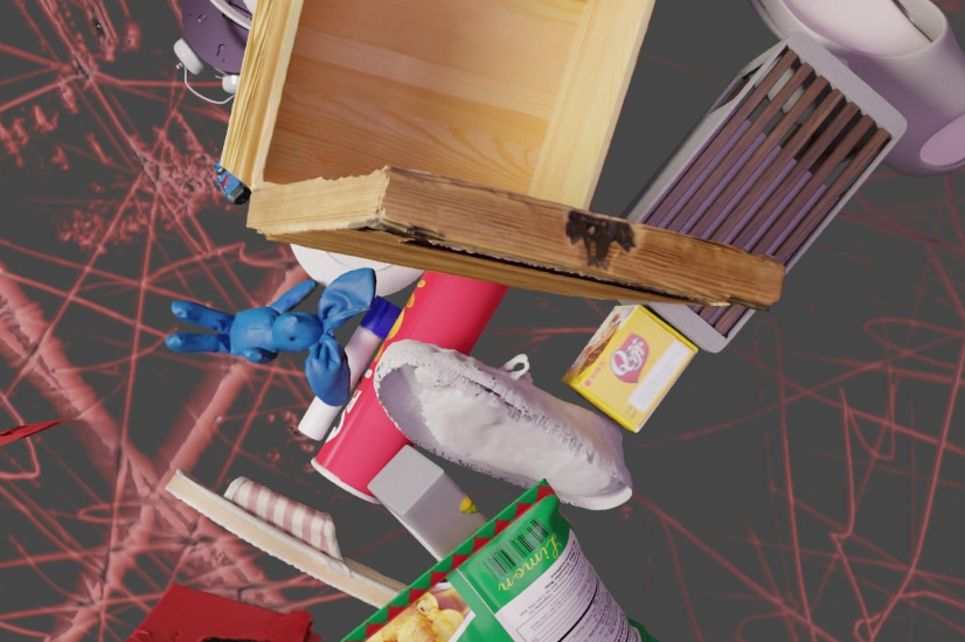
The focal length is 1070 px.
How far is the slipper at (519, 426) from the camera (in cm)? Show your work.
Edge pixels: (372, 377), (630, 472)
Physical span across the line of sight ~ 22.1 cm
Span in pixels = sqrt((630 - 372)**2 + (472 - 377)**2) = 275 px
Distance from the camera = focal length * physical span / span in pixels = 1070 * 22.1 / 275 = 86.0 cm
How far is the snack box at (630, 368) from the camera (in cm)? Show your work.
Edge pixels: (662, 319), (596, 408)
Physical span across the line of sight ~ 9.0 cm
Span in pixels = sqrt((662 - 596)**2 + (408 - 319)**2) = 111 px
Distance from the camera = focal length * physical span / span in pixels = 1070 * 9.0 / 111 = 86.8 cm
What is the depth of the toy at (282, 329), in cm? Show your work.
Edge pixels: (171, 304), (371, 304)
Physical span across the line of sight ~ 16.6 cm
Span in pixels = 371 - 171 = 200 px
Distance from the camera = focal length * physical span / span in pixels = 1070 * 16.6 / 200 = 88.8 cm
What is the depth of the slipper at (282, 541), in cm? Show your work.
Edge pixels: (175, 471), (401, 591)
Physical span across the line of sight ~ 21.2 cm
Span in pixels = sqrt((401 - 175)**2 + (591 - 471)**2) = 256 px
Distance from the camera = focal length * physical span / span in pixels = 1070 * 21.2 / 256 = 88.6 cm
